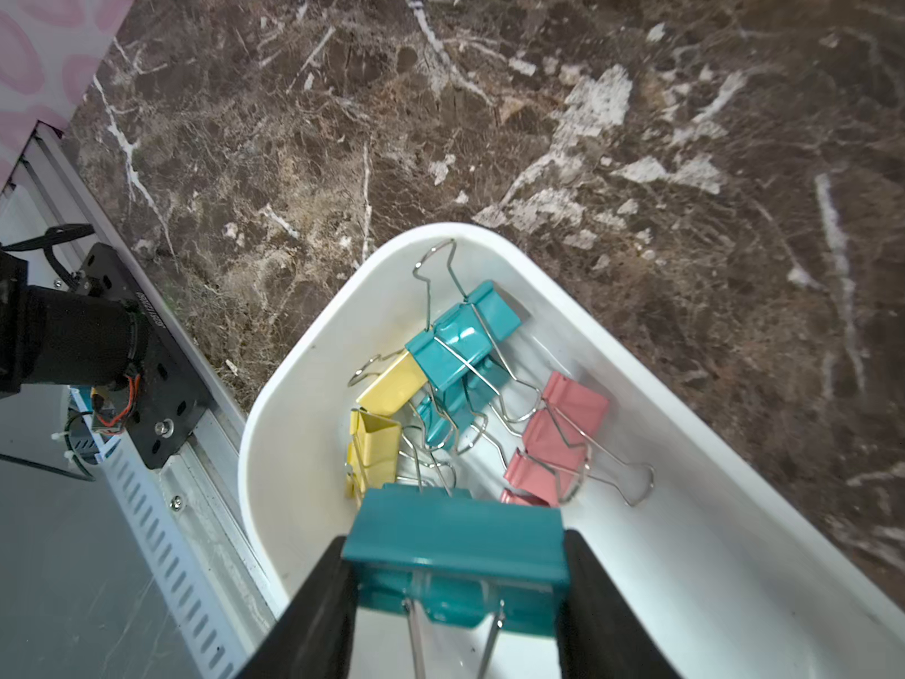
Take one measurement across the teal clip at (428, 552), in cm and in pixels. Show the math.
Actual size ≈ 4.2 cm
Endpoints: (348, 536), (569, 580)
Apparent size = √((569 - 348)² + (580 - 536)²) = 225 px
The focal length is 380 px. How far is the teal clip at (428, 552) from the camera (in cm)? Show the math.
Depth = focal length · actual size / apparent size = 380 · 4.2 / 225 = 7.1 cm
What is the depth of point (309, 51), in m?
0.285
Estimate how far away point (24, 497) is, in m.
0.346
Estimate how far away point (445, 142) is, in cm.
23.1
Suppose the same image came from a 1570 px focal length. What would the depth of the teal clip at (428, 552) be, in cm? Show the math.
Depth = focal length · actual size / apparent size = 1570 · 4.2 / 225 = 29.3 cm
